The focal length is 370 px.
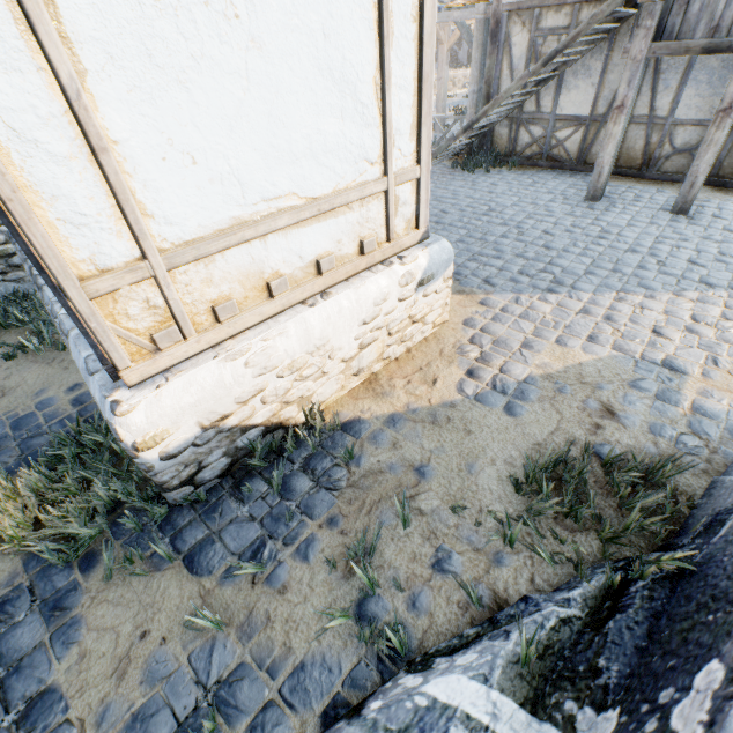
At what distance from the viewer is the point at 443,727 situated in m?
1.64

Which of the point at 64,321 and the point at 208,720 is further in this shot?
the point at 64,321

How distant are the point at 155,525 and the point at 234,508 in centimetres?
52

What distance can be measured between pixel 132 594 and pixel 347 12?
3.95 metres

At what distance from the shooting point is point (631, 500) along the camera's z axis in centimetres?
251

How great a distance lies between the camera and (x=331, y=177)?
9.08ft

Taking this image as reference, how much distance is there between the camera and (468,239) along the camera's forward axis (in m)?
6.11

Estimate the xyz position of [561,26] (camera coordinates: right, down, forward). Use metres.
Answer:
(3.89, -6.80, 7.37)

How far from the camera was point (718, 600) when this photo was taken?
1.57 metres

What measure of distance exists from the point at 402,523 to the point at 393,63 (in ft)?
10.9

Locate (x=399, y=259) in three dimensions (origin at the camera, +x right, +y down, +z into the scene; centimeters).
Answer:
(31, -101, 351)

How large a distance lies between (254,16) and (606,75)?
8488 millimetres

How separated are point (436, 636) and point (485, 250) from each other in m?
5.18

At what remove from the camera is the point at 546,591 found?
2.24m

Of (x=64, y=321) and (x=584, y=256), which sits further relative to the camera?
(x=584, y=256)

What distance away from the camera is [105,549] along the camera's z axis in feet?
8.61

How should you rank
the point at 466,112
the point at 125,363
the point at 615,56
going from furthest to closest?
the point at 466,112, the point at 615,56, the point at 125,363

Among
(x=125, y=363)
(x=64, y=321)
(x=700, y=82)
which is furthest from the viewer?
(x=700, y=82)

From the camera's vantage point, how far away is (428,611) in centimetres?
220

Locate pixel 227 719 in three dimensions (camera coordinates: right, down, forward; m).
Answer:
(-0.72, 1.82, 1.91)

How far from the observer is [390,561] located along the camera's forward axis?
95.7 inches

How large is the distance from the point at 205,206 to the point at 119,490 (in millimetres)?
2188

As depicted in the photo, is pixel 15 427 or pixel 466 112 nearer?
pixel 15 427
